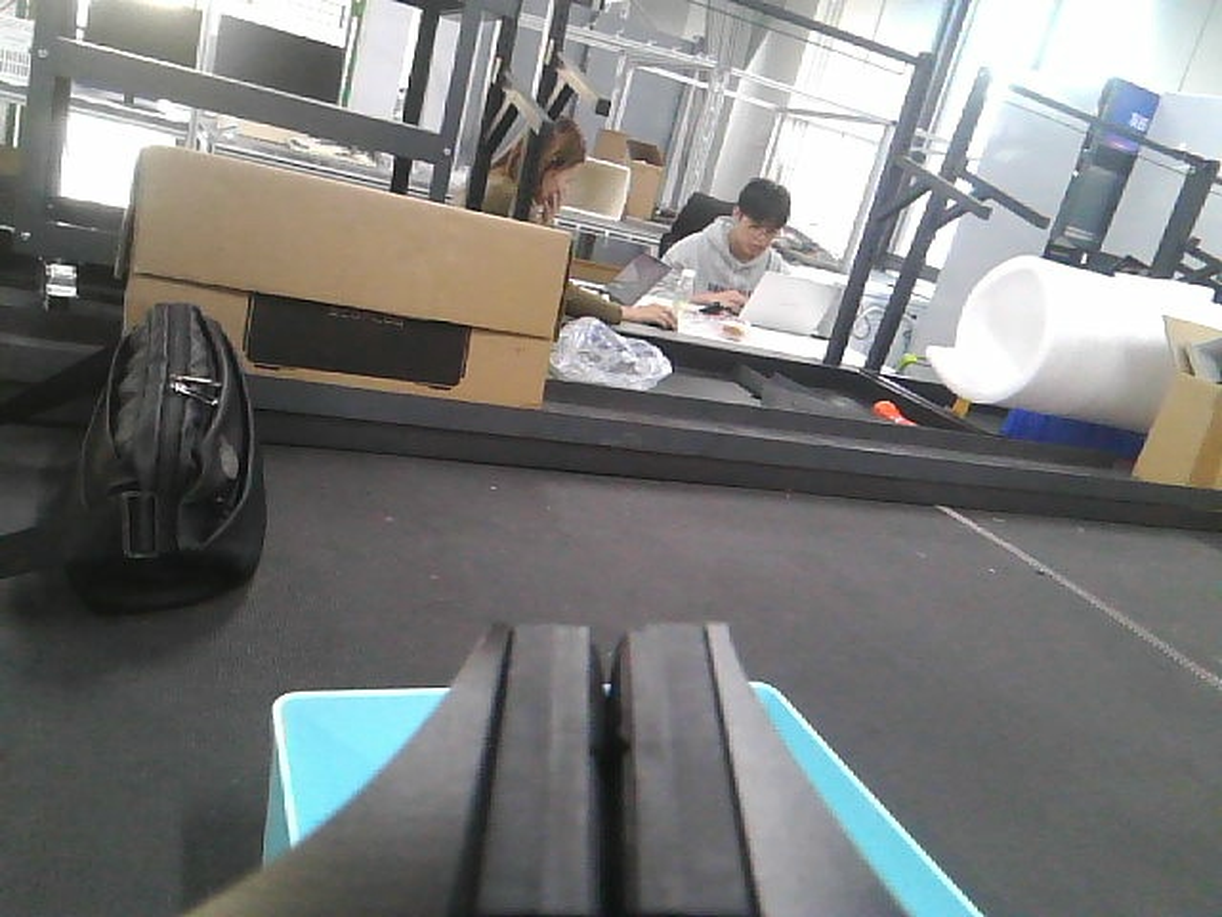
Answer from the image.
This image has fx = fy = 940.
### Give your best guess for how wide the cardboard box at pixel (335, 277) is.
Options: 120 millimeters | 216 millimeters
216 millimeters

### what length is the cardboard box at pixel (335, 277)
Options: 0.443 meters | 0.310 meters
0.443 meters

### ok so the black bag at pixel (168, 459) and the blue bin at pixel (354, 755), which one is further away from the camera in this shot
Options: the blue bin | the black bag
the black bag

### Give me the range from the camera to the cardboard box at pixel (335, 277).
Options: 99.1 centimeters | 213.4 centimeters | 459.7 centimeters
99.1 centimeters

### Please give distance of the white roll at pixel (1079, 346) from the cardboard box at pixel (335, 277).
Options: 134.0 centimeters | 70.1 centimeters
134.0 centimeters

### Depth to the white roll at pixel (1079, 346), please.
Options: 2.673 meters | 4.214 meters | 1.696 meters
1.696 meters

